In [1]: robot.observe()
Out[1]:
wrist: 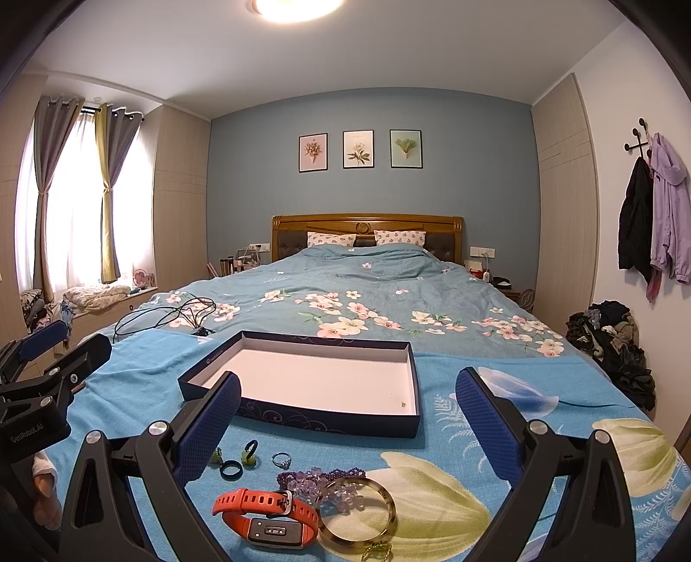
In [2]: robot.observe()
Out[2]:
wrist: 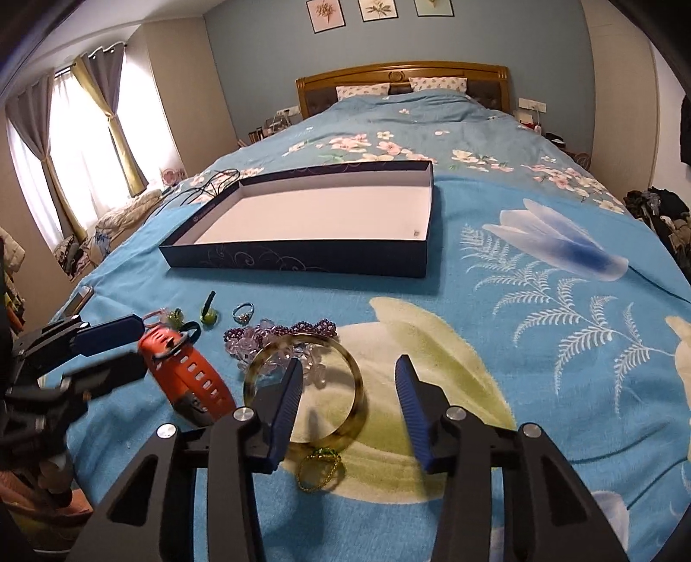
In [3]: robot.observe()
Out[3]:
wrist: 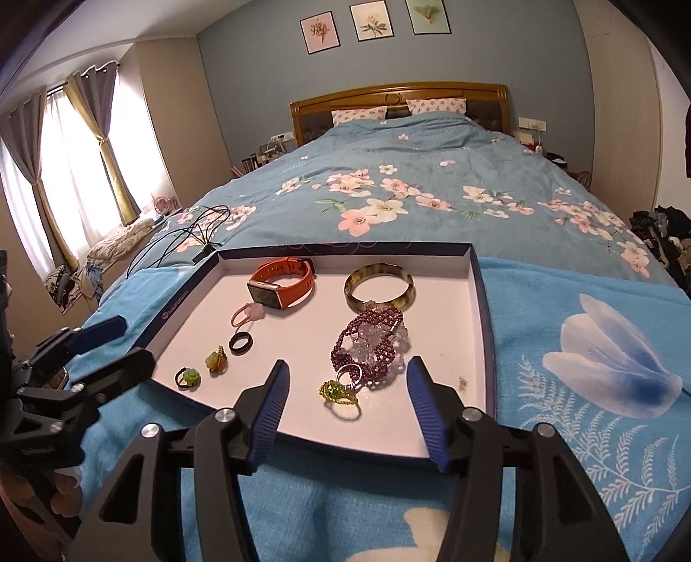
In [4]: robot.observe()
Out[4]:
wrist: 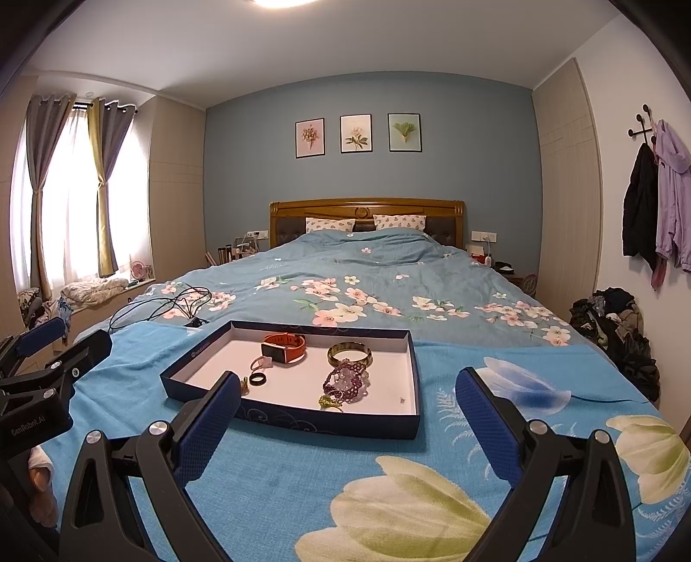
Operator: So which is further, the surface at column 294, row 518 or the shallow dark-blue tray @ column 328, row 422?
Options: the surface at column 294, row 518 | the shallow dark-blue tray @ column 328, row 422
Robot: the shallow dark-blue tray @ column 328, row 422
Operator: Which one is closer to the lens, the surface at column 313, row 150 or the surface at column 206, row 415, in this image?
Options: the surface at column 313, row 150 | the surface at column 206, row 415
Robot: the surface at column 206, row 415
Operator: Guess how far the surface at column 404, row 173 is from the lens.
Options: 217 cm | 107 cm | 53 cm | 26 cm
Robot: 217 cm
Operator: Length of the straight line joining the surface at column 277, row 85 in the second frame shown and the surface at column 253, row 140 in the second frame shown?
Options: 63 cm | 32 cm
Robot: 63 cm
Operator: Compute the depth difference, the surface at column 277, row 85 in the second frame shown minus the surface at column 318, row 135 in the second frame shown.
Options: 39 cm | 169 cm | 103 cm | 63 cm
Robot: 103 cm
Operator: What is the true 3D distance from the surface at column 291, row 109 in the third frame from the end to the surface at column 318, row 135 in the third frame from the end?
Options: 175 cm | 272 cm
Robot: 175 cm
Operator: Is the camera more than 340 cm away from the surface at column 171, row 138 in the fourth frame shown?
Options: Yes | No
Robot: No
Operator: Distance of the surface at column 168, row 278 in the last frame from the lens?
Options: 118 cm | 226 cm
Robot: 226 cm
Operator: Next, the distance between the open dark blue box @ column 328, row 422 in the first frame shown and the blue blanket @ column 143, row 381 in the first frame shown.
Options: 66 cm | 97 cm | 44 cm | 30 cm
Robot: 30 cm
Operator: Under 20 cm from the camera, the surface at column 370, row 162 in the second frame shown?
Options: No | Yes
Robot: No
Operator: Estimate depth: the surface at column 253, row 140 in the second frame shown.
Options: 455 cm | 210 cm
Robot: 210 cm
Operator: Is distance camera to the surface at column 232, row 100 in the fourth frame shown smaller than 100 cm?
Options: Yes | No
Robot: No
